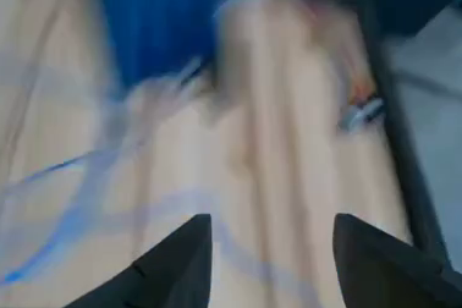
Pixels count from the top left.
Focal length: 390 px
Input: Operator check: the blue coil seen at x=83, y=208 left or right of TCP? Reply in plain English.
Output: The side of the gripper that the blue coil seen at x=83, y=208 is on is the left.
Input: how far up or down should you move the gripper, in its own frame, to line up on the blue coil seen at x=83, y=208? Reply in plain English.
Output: In the gripper's frame, the vertical correction needed to align with the blue coil seen at x=83, y=208 is 0.086m down.
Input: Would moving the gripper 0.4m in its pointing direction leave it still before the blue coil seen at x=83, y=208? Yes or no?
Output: no
